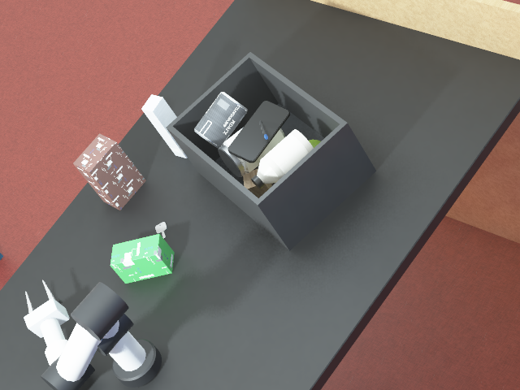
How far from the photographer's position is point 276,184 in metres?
3.491

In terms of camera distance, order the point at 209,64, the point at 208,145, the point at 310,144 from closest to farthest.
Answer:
the point at 310,144
the point at 208,145
the point at 209,64

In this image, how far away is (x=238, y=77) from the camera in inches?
148.85

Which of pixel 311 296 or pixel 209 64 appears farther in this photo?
pixel 209 64

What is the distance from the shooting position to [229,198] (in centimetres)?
376.3

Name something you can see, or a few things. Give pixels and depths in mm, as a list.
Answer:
- phone (253,134): 3670 mm

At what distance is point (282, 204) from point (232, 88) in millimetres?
391

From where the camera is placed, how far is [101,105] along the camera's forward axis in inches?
219.39

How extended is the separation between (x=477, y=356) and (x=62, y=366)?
127.9 centimetres

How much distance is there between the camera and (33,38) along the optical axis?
595.3 centimetres

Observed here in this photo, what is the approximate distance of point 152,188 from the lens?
3.899 m

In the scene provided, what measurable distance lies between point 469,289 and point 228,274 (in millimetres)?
1048

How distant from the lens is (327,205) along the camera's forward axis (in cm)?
359.7

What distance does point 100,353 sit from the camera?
3.649 meters

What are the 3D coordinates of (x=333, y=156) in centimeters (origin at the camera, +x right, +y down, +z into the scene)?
(15.6, -8.2, 353.7)

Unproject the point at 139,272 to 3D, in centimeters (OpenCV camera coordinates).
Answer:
(-26.9, 17.3, 370.9)

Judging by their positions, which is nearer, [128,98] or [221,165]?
[221,165]

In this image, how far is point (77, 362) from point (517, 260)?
1471mm
